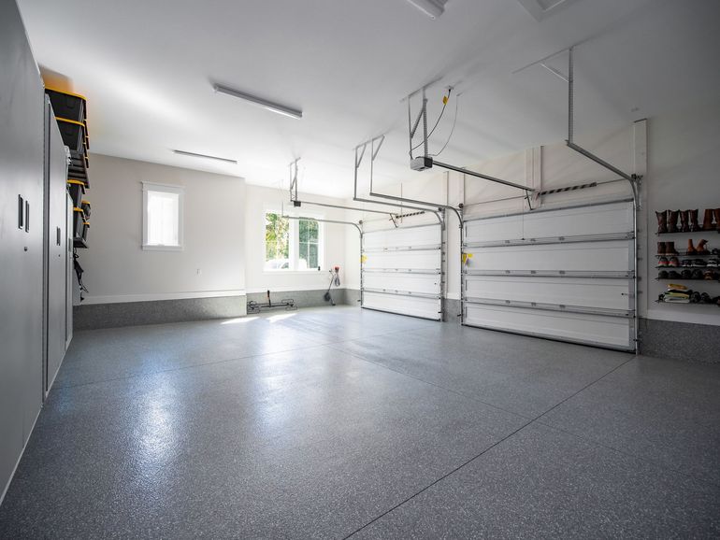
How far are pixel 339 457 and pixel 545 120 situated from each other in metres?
5.11

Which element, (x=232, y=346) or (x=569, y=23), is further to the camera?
(x=232, y=346)

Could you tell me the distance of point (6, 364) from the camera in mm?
1564

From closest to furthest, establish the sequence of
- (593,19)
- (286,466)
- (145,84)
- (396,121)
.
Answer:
1. (286,466)
2. (593,19)
3. (145,84)
4. (396,121)

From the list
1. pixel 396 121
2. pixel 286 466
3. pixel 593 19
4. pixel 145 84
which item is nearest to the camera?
pixel 286 466

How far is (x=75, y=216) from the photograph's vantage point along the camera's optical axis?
448 cm

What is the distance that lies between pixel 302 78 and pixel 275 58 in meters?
0.43

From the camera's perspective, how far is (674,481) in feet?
6.13

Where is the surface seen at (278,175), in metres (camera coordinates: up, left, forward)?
(2.24, 1.93, 7.69)

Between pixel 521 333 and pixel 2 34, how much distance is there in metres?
6.71

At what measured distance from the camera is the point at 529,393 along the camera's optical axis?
3.14 m

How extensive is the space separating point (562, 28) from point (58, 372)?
6.16 metres

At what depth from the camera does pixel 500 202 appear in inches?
249

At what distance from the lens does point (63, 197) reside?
3.25 m

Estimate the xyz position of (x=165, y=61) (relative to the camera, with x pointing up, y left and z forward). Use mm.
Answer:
(2196, 2039, 3430)

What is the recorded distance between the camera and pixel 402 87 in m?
3.86

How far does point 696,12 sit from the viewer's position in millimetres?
2729

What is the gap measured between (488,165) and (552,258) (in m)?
2.22

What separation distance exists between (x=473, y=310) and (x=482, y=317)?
222 millimetres

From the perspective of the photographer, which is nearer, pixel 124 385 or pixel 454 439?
pixel 454 439

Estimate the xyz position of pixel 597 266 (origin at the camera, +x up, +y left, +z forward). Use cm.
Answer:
(5, -364, 501)

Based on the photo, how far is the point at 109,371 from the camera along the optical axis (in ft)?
12.2

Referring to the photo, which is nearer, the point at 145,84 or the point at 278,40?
the point at 278,40
